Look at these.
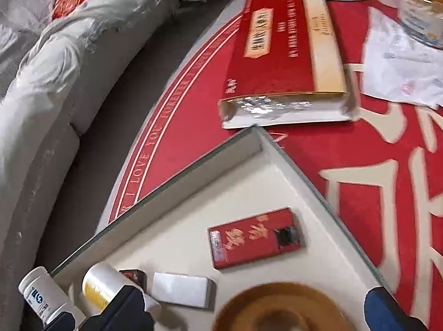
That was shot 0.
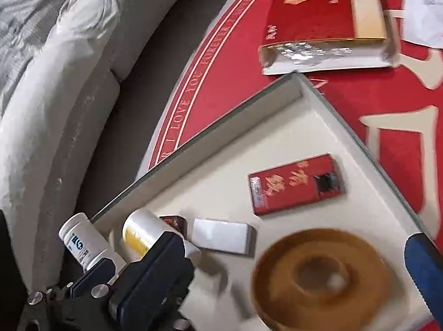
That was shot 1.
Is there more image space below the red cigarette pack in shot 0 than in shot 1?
no

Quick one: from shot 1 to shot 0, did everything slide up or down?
down

